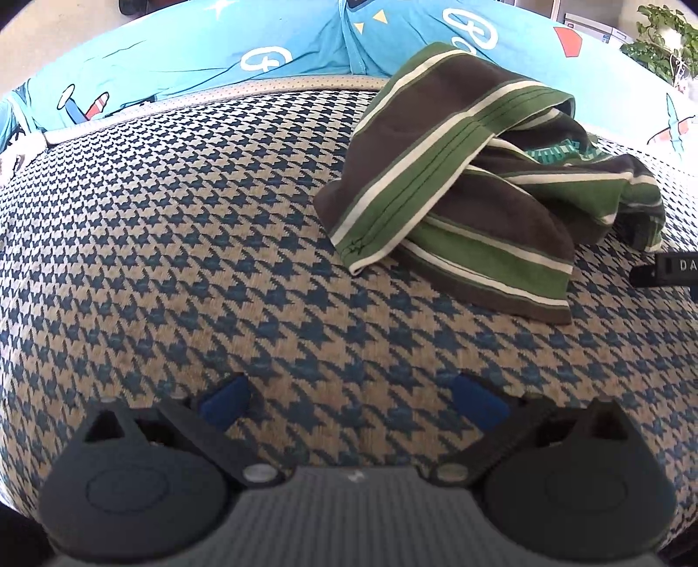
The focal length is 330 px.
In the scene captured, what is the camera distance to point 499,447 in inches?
2.63

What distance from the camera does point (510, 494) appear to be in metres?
0.05

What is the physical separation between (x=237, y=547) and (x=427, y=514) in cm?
3.3

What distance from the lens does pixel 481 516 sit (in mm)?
46

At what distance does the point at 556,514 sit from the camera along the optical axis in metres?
0.04

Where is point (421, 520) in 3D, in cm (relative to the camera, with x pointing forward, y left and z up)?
(4.7, -1.1, -3.8)

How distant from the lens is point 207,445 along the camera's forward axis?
2.64 inches

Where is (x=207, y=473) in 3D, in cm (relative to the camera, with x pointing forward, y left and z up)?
(5.6, 3.1, -3.6)

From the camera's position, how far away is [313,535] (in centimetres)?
4.3

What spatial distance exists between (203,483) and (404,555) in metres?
0.04

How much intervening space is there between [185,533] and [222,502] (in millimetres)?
10

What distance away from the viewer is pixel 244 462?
6.3 centimetres

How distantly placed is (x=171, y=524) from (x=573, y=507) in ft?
0.24

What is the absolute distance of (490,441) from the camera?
69 mm

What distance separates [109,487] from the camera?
1.70 inches

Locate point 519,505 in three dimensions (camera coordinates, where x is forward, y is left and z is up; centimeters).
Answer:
(4.6, -3.0, -3.8)

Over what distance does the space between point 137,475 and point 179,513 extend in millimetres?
15

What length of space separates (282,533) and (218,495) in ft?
0.05
